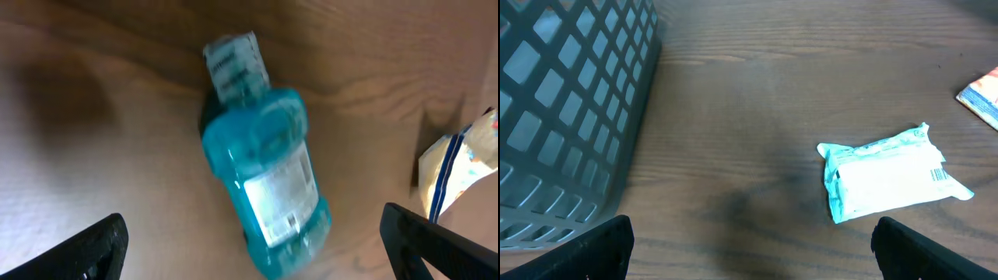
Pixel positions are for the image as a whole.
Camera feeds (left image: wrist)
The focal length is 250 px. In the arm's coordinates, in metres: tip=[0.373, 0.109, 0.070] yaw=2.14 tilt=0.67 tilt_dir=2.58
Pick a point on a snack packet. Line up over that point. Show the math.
Snack packet: at (459, 171)
Where the gripper would land: (173, 177)
Offset right in the image ~ 0.367 m
Offset up in the image ~ -0.044 m, after correcting for the viewing angle (in raw pixels, the point is above the landing spot)
Image right, in the arm's axes = (cos(yaw), sin(yaw)) = (cos(2.14), sin(2.14)) = (-0.539, 0.842)
Image up, in the arm's axes = (-sin(yaw), cos(yaw)) = (-0.842, -0.539)
Move = offset right * image right + offset up * image up = 0.367 * (-0.539, 0.842) + (-0.044) * (-0.842, -0.539) = (-0.161, 0.333) m
Target = tip + move = (0.373, 0.109) + (-0.161, 0.333) = (0.212, 0.442) m
Length of the move = sqrt((-0.161)**2 + 0.333**2) = 0.370 m
Already lined up (within 0.02 m)? 0.370 >= 0.02, so no
